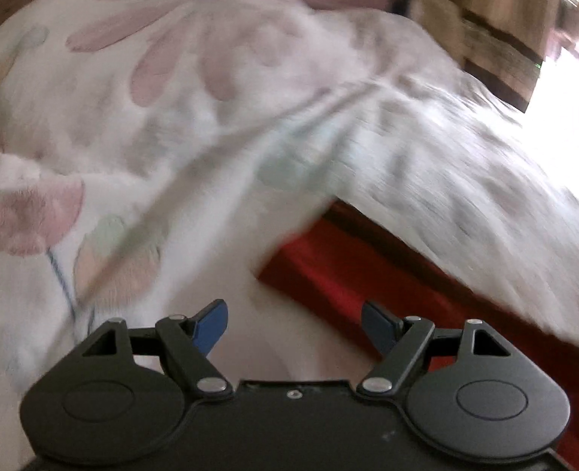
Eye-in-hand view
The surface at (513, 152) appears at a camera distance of 381mm.
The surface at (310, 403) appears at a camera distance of 55mm.
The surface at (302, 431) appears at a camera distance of 47mm.
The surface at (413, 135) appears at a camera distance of 312mm.
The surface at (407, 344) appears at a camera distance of 77mm.
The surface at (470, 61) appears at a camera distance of 1034mm.
